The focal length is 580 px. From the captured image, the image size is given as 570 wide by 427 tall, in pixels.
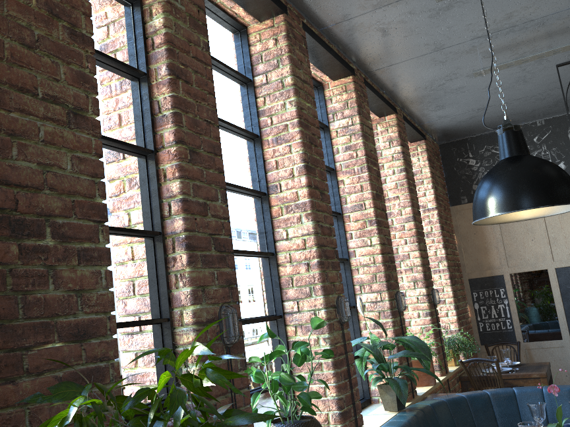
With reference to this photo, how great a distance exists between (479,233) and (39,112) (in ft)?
20.7

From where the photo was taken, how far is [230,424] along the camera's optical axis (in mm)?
1078

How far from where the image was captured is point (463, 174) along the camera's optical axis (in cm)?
724

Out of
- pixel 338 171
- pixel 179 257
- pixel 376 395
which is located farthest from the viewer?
pixel 338 171

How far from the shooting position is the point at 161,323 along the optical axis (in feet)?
6.68

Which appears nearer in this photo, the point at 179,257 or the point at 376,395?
the point at 179,257

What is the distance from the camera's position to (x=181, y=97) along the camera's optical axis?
7.13ft

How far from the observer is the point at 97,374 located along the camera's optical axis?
4.98 ft

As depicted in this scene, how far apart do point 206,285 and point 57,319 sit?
0.72m

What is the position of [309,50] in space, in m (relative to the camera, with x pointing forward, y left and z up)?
(3.91, -0.15, 1.09)

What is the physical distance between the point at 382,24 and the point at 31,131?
9.87ft

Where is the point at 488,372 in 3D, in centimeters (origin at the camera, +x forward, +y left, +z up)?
(570, -190, -149)

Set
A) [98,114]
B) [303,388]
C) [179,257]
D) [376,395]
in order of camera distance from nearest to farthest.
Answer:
[98,114] < [179,257] < [303,388] < [376,395]

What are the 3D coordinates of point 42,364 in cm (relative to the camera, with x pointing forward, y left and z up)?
(136, 59, -37)

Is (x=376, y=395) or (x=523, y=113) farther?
(x=523, y=113)

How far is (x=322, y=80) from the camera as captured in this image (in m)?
4.48

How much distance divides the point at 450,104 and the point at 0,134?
5159mm

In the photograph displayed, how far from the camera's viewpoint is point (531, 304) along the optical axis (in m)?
6.79

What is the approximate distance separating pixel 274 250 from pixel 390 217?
8.13 ft

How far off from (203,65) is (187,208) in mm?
667

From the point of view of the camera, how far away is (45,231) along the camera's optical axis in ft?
4.74

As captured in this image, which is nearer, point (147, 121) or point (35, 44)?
point (35, 44)

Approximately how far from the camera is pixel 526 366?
236 inches
